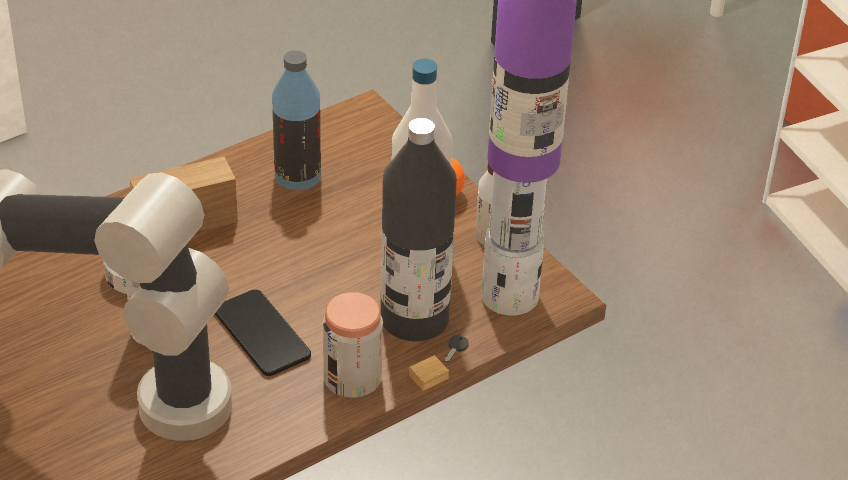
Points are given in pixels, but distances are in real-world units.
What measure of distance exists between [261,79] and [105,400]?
162.8 cm

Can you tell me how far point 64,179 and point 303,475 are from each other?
2.869 ft

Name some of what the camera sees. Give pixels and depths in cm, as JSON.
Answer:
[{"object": "block", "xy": [428, 372], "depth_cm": 225.0}, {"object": "jar", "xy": [352, 345], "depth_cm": 217.0}]

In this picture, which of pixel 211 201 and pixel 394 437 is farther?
pixel 394 437

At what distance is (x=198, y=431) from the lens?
2.169 m

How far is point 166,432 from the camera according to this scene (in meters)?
2.168

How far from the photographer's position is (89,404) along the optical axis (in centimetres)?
221.8

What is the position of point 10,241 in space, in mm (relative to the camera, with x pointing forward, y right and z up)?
(2104, -472, -2)

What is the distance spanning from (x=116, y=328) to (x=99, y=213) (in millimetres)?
314

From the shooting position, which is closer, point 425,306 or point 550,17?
point 550,17

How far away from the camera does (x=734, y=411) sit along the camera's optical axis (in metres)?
3.122

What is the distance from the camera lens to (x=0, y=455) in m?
2.154

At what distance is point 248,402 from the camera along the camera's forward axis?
2227 mm

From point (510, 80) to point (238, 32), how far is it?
187.0cm

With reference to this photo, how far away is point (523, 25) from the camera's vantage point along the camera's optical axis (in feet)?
6.684

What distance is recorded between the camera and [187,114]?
3.673 metres

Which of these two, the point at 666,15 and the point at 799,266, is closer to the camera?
the point at 799,266

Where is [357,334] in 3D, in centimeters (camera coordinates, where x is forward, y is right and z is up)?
(216.2, -7.8, -11.1)
